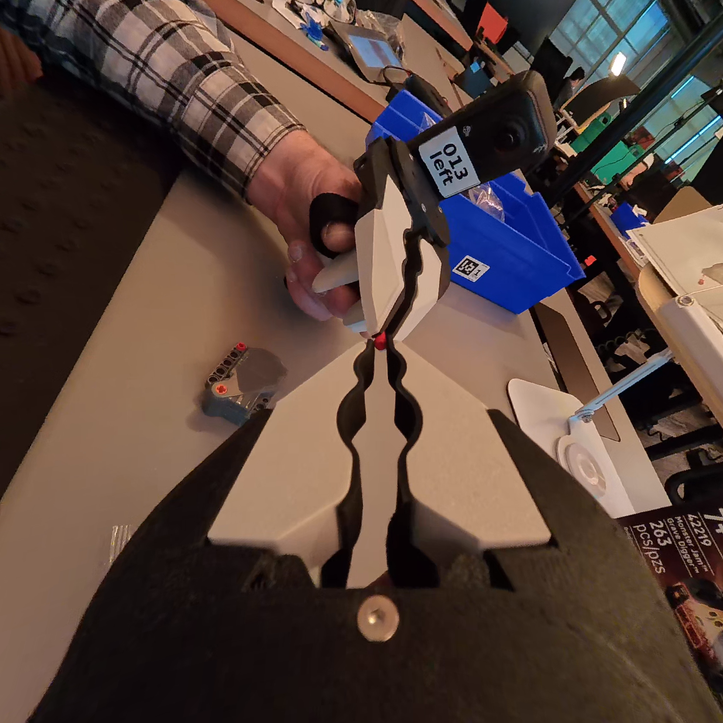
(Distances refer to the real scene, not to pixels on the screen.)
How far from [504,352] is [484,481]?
41.5 cm

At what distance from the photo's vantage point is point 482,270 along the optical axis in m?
0.462

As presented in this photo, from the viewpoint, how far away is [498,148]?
21.7 centimetres

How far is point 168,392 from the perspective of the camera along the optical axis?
22.0 centimetres

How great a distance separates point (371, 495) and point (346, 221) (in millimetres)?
181

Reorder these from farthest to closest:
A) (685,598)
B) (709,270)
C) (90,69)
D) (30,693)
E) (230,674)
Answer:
1. (709,270)
2. (90,69)
3. (685,598)
4. (30,693)
5. (230,674)

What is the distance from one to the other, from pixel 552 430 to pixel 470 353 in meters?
0.135

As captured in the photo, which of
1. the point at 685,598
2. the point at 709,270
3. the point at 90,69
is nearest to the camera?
the point at 685,598

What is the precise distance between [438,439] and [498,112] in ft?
0.685

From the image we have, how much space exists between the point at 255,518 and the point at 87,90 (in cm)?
38.2

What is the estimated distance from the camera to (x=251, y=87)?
0.272 metres

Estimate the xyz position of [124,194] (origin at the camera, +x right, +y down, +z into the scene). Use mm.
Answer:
(-165, -117, 263)

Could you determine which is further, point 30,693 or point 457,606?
point 30,693

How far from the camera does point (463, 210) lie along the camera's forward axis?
388 millimetres

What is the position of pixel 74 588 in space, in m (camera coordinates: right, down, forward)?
(-0.123, 0.098, 0.155)

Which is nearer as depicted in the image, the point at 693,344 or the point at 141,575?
the point at 141,575

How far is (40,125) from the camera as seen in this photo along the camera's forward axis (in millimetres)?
256

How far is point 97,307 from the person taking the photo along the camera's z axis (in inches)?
8.70

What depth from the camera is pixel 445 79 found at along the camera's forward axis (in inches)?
44.81

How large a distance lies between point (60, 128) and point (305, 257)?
0.624ft

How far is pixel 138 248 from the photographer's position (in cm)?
26.6

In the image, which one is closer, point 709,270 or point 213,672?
point 213,672

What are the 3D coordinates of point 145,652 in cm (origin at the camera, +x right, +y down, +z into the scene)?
(-2.8, 3.8, 4.6)
